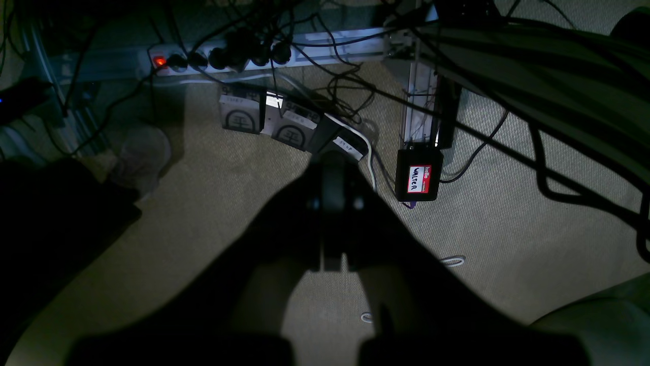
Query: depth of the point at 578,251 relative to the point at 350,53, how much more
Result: 9.9in
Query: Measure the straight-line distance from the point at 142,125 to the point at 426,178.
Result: 26.5in
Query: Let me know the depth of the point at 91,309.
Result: 39.9in
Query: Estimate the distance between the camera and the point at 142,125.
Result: 25.7in
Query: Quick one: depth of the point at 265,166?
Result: 27.1in
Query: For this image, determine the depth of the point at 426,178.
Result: 24.1in
